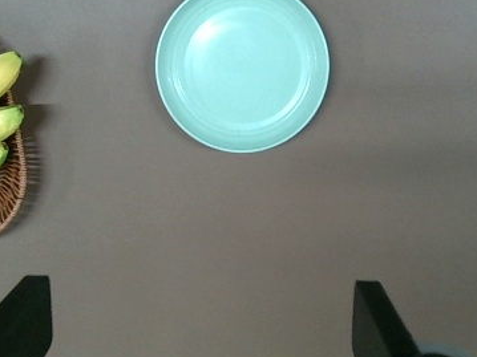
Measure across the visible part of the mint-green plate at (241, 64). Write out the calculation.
True span ≈ 19.9 cm
Opposite edges: (156, 65), (328, 65)
Span in the image = 328 - 156 = 172 px
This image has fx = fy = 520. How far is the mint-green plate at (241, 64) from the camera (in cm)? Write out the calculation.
Depth = focal length * true span / span in the image = 520 * 19.9 / 172 = 60.2 cm
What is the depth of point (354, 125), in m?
0.624
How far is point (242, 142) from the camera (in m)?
0.613
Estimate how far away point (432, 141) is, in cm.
62.6
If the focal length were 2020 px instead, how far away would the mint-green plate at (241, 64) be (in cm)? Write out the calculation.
Depth = focal length * true span / span in the image = 2020 * 19.9 / 172 = 233.7 cm
